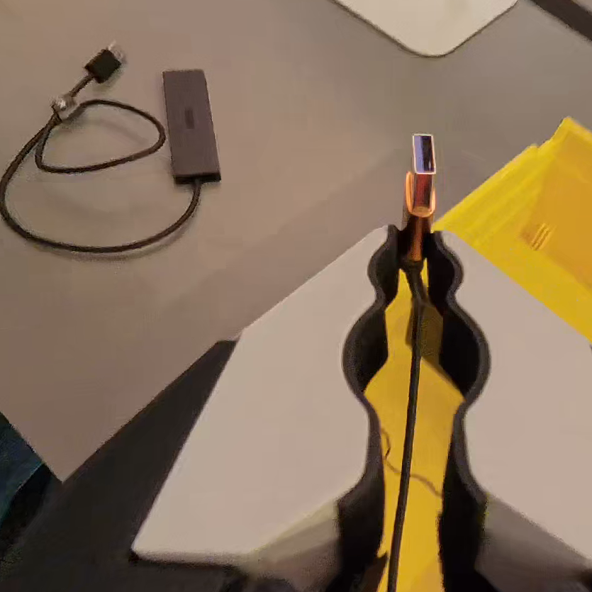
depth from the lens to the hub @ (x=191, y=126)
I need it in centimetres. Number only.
44.9
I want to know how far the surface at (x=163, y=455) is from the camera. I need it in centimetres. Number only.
8.0
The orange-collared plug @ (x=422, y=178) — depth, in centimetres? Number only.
12.1
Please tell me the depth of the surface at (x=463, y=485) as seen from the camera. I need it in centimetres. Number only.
6.9
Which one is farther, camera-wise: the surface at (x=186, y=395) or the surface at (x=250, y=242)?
surface at (x=250, y=242)
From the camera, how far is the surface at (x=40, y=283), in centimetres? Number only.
39.9
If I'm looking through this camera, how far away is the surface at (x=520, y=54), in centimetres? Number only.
50.7
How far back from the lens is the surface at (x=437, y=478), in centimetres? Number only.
32.3
